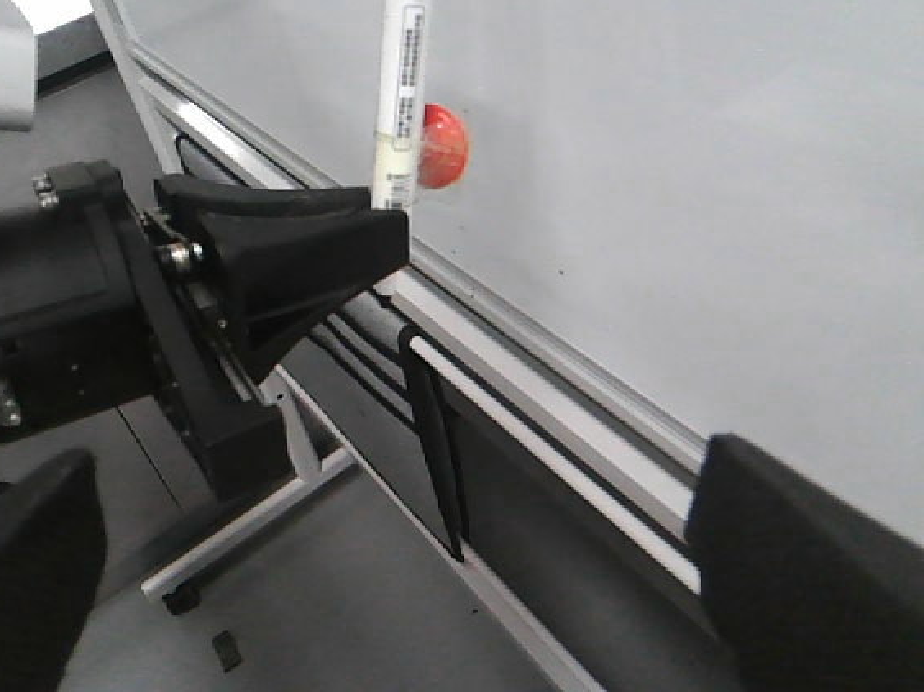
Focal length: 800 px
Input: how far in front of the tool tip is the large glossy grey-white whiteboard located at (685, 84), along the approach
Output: 0.140 meters
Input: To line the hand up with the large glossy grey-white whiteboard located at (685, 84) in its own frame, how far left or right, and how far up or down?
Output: right 0.083 meters; up 0.042 meters
